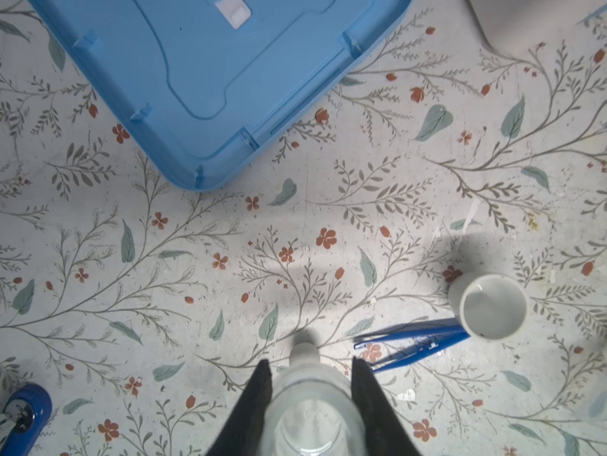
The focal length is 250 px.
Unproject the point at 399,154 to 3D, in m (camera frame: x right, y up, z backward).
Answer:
(0.078, 0.056, -0.205)

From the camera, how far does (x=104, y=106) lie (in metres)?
0.229

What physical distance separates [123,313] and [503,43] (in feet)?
1.240

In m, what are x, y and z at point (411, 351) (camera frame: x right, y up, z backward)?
(0.090, -0.095, -0.209)

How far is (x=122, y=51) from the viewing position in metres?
0.219

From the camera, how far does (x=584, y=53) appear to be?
18.8 centimetres

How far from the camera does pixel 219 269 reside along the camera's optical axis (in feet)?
0.732

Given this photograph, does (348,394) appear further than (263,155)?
No

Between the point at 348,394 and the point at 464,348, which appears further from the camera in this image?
the point at 464,348

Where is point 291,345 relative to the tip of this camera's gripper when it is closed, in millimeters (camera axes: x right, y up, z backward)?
(-12, -42, -125)

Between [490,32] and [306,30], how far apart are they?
0.467ft

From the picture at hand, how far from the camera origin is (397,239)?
0.207 metres

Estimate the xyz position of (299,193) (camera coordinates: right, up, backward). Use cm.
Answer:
(-0.3, 2.7, -21.4)

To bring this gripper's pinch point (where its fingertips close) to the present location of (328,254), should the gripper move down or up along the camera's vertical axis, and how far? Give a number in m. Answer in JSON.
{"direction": "up", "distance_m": 0.031}

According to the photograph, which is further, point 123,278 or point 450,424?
point 123,278

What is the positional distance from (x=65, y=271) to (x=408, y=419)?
1.063 ft

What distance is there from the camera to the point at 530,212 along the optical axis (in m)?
0.196

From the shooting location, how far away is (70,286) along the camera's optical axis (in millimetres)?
238

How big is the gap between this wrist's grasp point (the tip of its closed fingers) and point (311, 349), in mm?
116

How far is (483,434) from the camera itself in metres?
0.206

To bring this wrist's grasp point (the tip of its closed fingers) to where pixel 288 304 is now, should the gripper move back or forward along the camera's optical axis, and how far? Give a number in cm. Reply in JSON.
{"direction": "forward", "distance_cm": 12.4}

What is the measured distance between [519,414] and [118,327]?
348 mm

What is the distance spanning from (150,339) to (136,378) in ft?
0.121

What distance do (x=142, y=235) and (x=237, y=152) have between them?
0.109 metres

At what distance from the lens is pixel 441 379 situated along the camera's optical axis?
0.208 m
